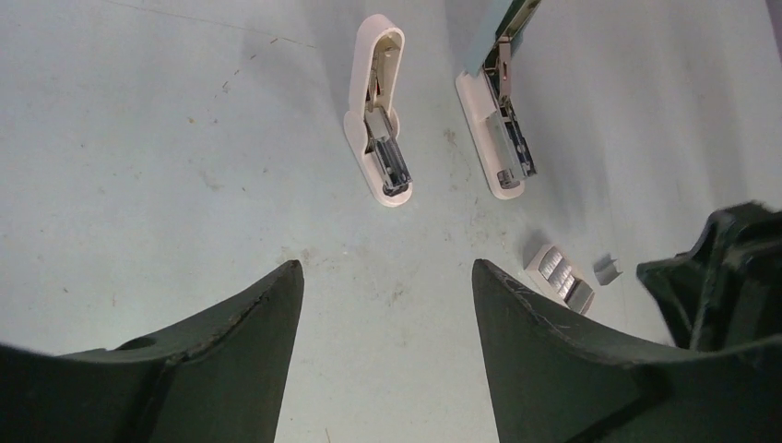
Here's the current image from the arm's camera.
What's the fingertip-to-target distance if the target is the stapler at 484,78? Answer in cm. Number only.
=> 19.6
